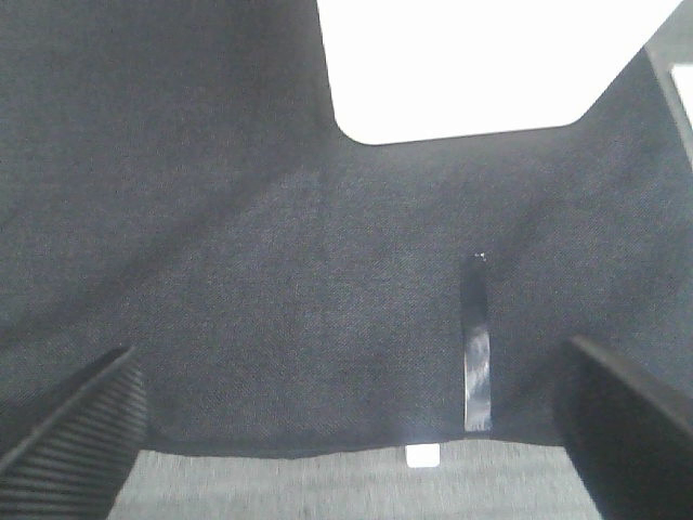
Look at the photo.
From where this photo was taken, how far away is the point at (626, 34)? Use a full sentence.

In this image, the depth of the point at (626, 34) is roughly 34.8 cm.

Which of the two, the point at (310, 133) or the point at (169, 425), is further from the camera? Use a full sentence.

Looking at the point at (310, 133) and the point at (169, 425), the one further back is the point at (310, 133).

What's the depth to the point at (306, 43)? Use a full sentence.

From the viewpoint of this photo, the point at (306, 43) is 48.2 cm away.

